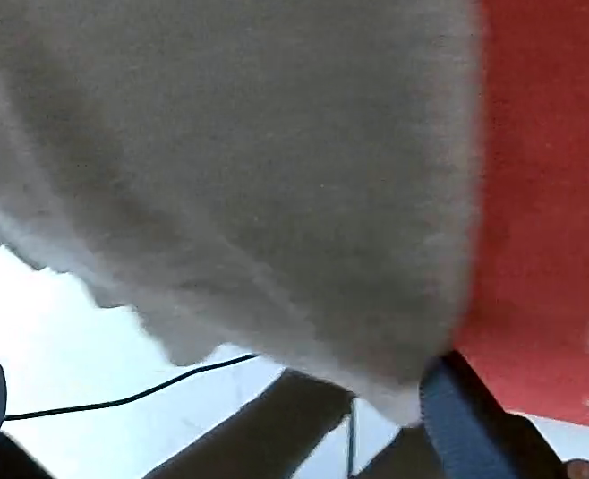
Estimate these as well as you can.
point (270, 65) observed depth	9.1 centimeters
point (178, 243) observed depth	12.8 centimeters
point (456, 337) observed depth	10.7 centimeters
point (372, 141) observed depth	8.9 centimeters
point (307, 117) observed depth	9.3 centimeters
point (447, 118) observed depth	8.2 centimeters
